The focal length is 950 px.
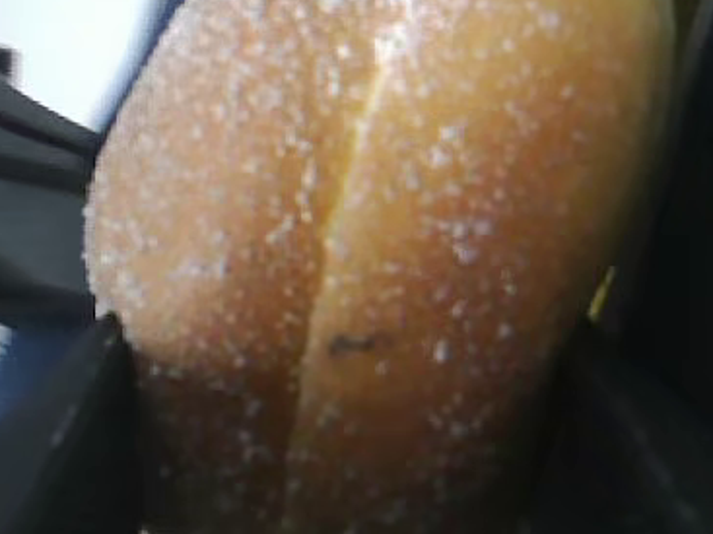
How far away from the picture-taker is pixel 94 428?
0.092 m

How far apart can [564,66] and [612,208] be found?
0.054 feet

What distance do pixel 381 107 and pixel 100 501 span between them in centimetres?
4.7

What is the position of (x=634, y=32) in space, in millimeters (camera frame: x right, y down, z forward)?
(29, -25, 98)

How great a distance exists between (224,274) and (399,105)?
0.025 meters

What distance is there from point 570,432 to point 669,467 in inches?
0.70

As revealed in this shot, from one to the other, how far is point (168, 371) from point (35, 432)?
18 mm

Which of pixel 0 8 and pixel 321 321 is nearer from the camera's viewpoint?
pixel 321 321

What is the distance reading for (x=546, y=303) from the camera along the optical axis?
9.9 centimetres

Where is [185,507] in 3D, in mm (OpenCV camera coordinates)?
(-19, 26, 108)

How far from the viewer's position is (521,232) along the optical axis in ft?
0.315

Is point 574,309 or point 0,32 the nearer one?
point 574,309

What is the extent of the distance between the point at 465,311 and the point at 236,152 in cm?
2.9

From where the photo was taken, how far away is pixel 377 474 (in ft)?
0.330

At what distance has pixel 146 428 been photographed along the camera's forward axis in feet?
0.350

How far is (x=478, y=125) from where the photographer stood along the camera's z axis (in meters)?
0.094

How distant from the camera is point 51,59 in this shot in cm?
68.0

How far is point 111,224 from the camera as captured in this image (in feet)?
0.363

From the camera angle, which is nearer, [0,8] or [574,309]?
[574,309]

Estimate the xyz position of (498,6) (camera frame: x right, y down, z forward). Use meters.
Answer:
(0.014, -0.026, 0.095)

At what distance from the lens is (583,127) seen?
9.7 centimetres
